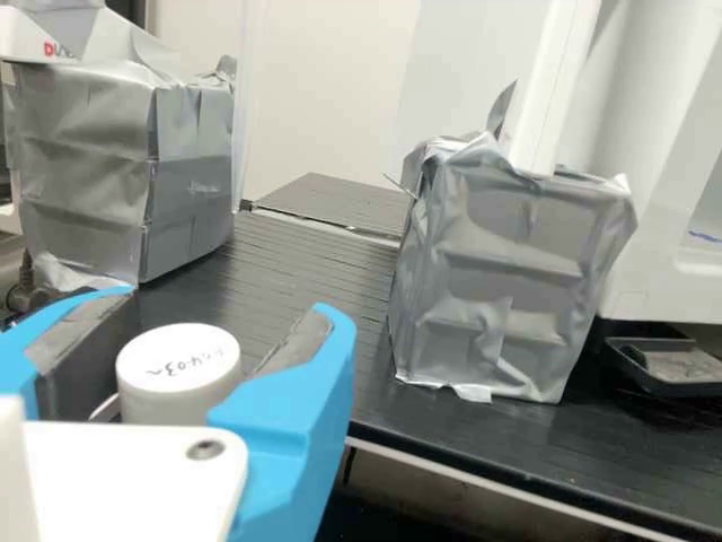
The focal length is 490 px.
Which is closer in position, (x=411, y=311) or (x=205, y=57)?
(x=411, y=311)

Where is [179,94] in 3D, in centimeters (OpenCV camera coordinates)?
(-10.2, -9.7, 27.3)

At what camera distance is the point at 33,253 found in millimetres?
298

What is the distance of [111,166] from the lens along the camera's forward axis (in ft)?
0.88

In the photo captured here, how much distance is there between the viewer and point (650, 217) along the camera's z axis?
250 mm

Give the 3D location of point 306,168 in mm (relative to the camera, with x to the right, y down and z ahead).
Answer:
(-134, -231, 1113)

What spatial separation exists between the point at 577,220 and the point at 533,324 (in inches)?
2.13

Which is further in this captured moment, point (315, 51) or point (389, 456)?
point (315, 51)

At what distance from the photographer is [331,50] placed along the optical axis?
1024mm

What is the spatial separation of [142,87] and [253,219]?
8.17 inches

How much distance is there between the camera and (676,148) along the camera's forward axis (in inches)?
9.35

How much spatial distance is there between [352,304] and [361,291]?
25mm

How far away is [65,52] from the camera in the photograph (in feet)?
0.89

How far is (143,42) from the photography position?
32.0cm

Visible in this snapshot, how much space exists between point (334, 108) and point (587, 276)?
0.91m

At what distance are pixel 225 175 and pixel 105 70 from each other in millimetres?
97

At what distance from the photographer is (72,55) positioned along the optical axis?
0.28m

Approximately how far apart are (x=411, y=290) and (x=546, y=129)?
0.09 meters

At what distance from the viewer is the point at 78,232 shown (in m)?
0.29

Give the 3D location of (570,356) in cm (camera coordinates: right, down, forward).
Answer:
(10.2, 4.3, 24.6)

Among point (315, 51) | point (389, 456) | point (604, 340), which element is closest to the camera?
point (389, 456)

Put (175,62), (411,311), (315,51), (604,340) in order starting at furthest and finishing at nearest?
1. (315,51)
2. (175,62)
3. (604,340)
4. (411,311)

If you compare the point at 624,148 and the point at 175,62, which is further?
the point at 175,62
